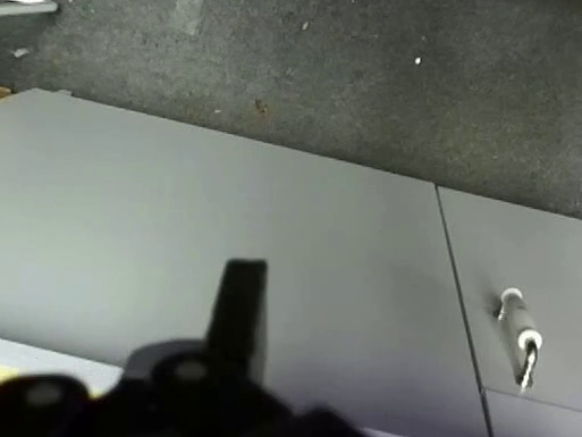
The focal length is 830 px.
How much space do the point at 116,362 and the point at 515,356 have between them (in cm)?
30.1

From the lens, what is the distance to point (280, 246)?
73.2 cm

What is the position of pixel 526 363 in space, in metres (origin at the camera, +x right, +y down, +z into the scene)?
(0.165, 0.102, 0.577)

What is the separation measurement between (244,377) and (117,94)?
1156 mm

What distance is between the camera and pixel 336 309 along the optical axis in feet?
2.051

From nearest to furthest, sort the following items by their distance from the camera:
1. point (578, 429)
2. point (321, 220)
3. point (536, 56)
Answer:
point (578, 429) < point (321, 220) < point (536, 56)

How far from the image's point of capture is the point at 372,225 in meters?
0.862

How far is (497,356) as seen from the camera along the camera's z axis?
61.3 centimetres

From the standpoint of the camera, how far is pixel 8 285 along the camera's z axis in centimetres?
53.6

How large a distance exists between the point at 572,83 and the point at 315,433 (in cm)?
114.5

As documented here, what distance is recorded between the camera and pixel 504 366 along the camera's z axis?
598 mm

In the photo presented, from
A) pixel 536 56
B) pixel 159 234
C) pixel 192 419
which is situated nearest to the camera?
pixel 192 419

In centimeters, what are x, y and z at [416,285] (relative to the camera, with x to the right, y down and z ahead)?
(10.9, 5.8, 71.6)

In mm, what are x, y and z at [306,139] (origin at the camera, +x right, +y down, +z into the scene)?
(24, -115, 1210)

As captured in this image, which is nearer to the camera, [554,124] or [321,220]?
[321,220]

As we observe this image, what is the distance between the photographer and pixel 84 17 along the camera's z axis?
120.8cm

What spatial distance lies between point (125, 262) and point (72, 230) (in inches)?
2.54

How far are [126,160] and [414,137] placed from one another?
1.533 ft

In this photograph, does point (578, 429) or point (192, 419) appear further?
point (578, 429)

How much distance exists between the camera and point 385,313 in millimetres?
637

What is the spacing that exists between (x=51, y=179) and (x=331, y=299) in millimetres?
298

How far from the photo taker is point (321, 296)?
64.3 centimetres

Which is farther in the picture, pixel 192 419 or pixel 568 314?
pixel 568 314
